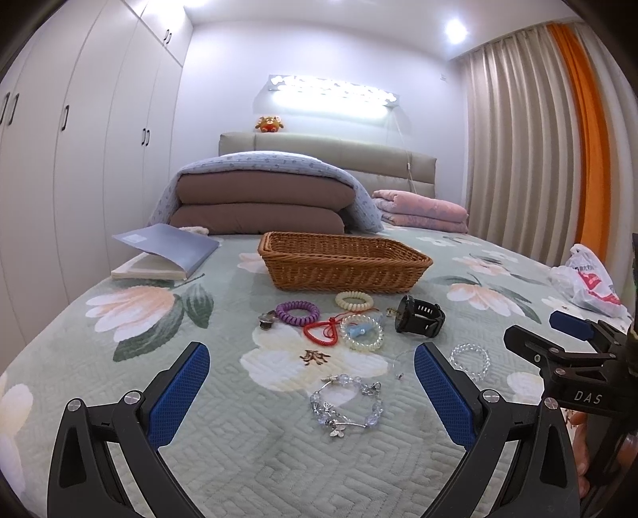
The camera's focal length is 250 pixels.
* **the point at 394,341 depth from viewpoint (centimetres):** 26.9
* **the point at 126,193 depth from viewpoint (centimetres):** 118.1
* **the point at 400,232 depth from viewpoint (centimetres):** 118.6
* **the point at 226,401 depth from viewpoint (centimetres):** 16.9
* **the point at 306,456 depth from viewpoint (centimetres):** 13.0
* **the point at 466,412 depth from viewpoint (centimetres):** 5.8
